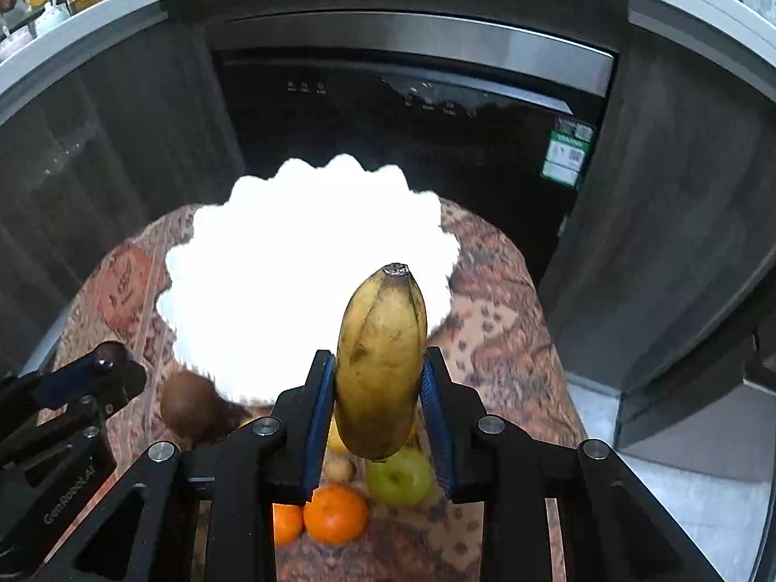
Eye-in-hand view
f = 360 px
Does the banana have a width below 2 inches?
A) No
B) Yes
B
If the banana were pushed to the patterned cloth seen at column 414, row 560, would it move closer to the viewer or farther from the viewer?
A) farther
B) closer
A
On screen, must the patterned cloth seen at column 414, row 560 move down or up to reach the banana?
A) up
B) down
A
